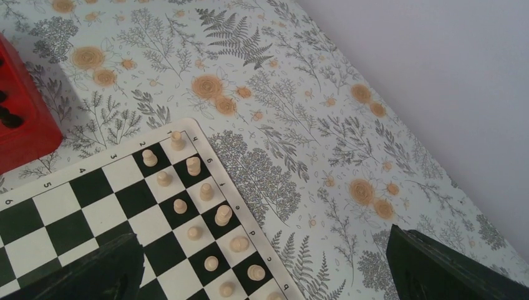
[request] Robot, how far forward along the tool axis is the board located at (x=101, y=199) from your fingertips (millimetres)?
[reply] About 182 millimeters.
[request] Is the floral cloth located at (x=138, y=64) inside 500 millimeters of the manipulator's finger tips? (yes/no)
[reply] Yes.
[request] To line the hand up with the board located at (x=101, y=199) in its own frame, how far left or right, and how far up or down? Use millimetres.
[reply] 200 millimeters to the left and 113 millimeters down.
